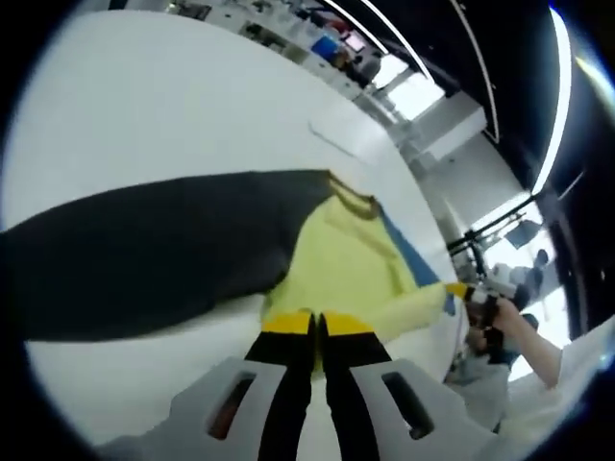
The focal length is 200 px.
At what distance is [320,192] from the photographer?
11.22 inches

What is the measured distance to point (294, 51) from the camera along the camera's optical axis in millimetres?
1921

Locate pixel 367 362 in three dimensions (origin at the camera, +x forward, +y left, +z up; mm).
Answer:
(60, -19, -50)

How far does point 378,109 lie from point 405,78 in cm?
377.3

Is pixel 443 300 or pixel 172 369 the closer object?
pixel 172 369

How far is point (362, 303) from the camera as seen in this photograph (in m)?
0.238

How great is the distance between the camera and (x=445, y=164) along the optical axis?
13.590ft

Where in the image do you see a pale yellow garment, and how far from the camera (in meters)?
(346, 254), 0.261 meters

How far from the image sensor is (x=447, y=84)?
3.422 meters

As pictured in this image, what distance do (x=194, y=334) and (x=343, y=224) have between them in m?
0.230

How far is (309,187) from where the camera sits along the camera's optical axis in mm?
275

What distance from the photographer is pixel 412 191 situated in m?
0.764

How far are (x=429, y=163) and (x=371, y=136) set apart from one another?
127.12 inches

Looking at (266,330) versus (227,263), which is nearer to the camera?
(266,330)

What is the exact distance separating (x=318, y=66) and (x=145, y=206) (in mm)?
2302

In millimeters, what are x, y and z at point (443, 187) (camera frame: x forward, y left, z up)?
(4135, -3044, 907)

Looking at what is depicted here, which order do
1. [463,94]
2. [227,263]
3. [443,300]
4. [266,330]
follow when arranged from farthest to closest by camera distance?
[463,94], [443,300], [227,263], [266,330]

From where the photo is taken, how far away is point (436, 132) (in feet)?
11.083
